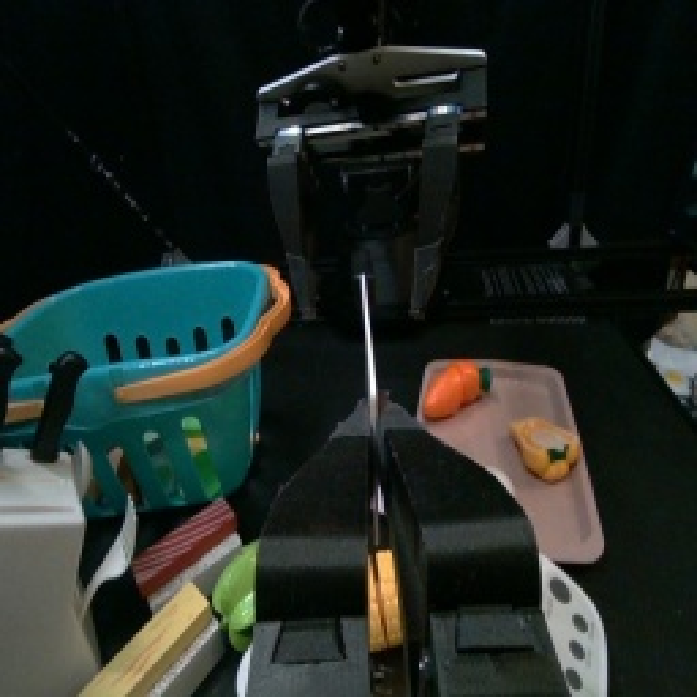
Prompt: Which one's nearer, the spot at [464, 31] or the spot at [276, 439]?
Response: the spot at [276, 439]

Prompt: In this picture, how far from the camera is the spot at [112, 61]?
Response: 62.1 centimeters

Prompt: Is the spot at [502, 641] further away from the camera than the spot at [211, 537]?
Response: no

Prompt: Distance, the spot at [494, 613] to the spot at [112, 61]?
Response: 75.3 centimeters

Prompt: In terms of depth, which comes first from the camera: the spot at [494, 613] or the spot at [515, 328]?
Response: the spot at [494, 613]

